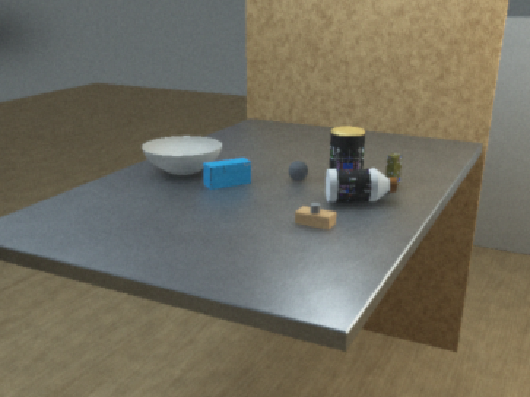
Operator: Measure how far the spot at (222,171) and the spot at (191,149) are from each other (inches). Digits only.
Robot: 8.7
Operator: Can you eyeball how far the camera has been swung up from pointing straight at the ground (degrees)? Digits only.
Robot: 71
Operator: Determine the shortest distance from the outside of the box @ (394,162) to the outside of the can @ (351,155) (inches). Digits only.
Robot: 2.3
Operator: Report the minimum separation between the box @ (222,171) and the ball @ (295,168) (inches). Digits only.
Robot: 3.3
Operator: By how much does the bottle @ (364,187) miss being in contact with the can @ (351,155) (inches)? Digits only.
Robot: 3.1
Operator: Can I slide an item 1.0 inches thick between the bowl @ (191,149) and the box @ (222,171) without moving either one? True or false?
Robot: true
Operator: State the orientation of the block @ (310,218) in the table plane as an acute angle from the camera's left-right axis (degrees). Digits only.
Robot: 29
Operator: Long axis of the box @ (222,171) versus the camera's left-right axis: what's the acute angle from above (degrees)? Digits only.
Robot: 28
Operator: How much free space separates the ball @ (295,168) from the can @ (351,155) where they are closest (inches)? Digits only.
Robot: 1.9
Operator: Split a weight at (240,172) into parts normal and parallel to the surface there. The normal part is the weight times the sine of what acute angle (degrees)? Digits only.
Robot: 0
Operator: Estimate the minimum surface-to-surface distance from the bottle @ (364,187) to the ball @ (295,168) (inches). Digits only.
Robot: 3.8
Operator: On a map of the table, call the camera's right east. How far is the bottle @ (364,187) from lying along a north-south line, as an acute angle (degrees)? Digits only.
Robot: 88
